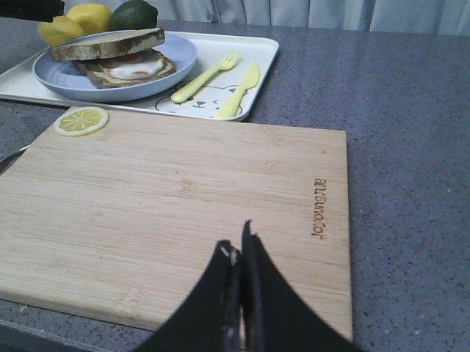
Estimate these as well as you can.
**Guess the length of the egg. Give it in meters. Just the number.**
0.079

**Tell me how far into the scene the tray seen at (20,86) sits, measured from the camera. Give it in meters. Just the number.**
0.522

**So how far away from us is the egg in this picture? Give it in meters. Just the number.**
0.470

